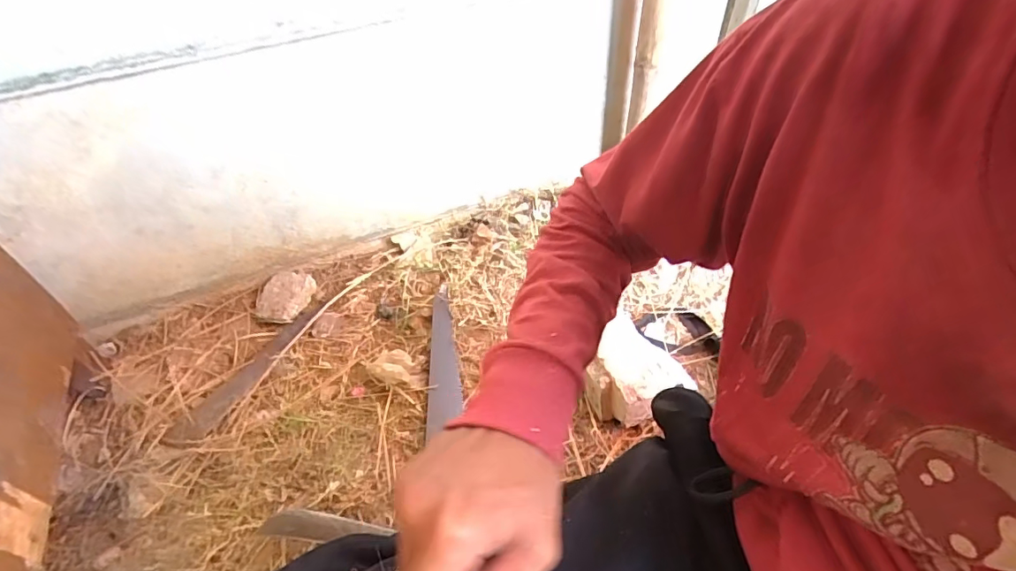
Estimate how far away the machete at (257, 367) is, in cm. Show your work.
Endpoints: (165, 443), (325, 301)
Real size ≈ 36.7 cm
Size in the image = √((325 - 165)² + (443 - 301)²) = 214 px
Focal length ≈ 500 px
Distance from the camera = focal length × real size / size in the image = 500 × 36.7 / 214 = 85.7 cm
